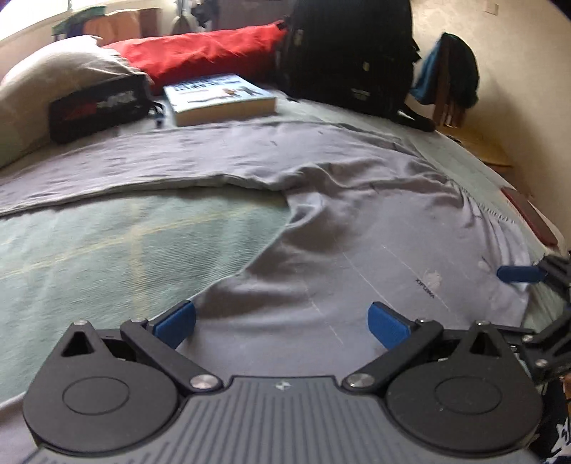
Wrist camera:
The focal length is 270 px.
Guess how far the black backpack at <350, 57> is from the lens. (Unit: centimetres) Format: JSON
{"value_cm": 49.8}

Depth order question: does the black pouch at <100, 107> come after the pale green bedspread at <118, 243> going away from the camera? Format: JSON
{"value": true}

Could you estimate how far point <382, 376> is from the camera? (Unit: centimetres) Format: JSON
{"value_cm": 6.1}

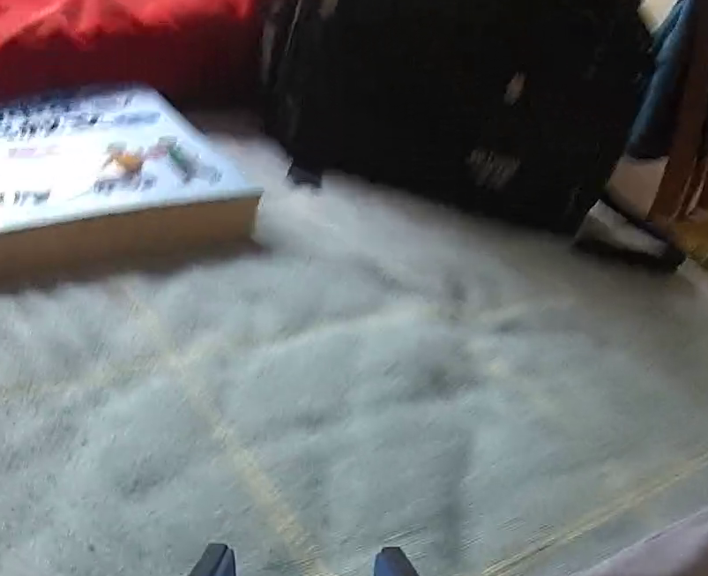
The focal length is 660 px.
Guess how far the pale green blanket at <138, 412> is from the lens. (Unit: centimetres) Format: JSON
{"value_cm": 25.4}

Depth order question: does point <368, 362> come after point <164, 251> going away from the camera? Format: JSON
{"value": false}

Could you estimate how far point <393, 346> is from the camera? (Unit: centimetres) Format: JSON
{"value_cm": 33.2}

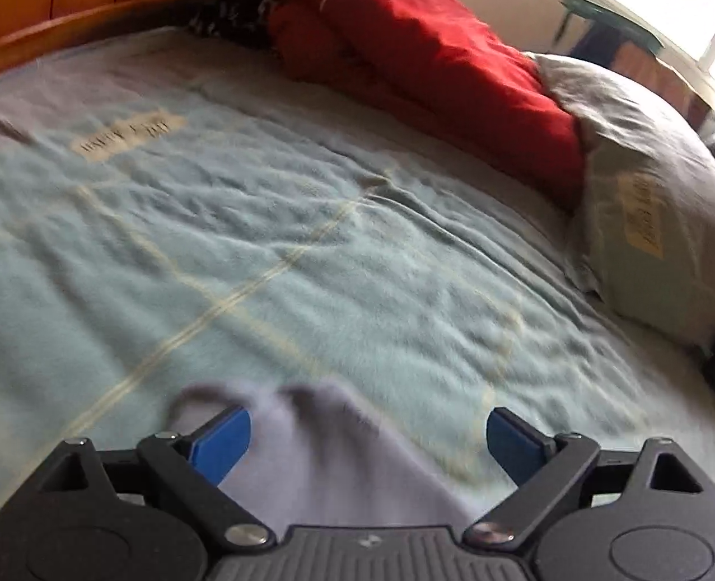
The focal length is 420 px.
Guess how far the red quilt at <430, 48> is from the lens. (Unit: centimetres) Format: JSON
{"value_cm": 48.9}

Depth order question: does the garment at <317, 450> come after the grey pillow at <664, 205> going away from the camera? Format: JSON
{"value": false}

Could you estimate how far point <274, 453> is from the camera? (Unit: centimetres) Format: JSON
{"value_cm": 18.1}

